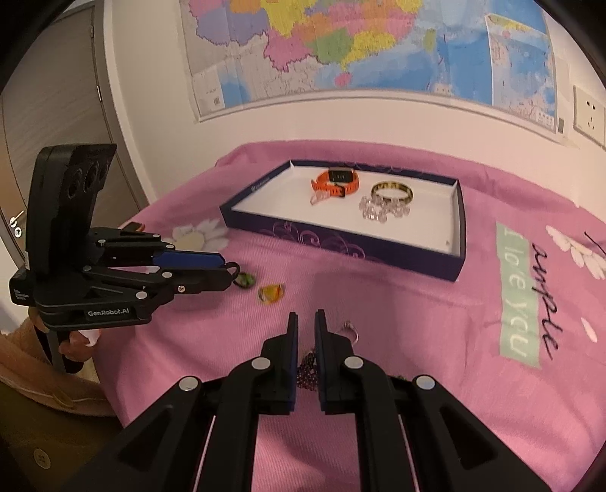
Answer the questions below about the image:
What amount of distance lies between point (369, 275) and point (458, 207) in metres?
0.167

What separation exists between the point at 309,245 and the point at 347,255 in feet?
0.148

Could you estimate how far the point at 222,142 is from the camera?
622 mm

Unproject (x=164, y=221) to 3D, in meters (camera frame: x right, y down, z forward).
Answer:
(-0.264, -0.076, 0.377)

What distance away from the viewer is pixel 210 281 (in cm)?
15.9

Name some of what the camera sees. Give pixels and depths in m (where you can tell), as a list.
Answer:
- door (57,114)
- wall (325,129): 0.438 m

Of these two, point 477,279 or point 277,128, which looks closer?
point 477,279

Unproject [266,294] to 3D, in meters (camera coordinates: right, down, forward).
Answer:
(-0.035, 0.030, 0.207)

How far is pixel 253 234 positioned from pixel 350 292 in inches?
6.03

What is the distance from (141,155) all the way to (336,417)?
1493 mm

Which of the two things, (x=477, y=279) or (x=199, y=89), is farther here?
(x=199, y=89)

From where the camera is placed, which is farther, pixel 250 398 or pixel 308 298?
pixel 308 298

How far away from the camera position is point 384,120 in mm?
361

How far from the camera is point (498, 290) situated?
0.167m

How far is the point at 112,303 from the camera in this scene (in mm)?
90

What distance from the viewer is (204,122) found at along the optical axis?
0.601m

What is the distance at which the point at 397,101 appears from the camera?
1.051 feet

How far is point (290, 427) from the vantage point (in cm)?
12.3
